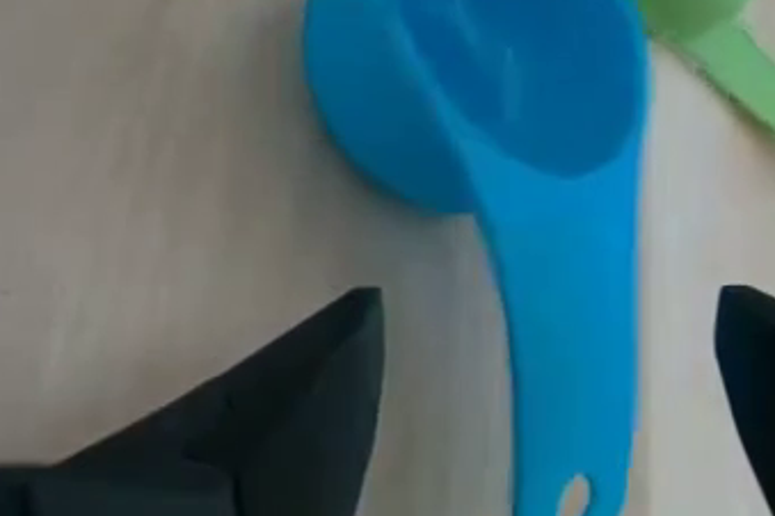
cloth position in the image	no cloth in view
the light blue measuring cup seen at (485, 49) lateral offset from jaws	left by 0.8 cm
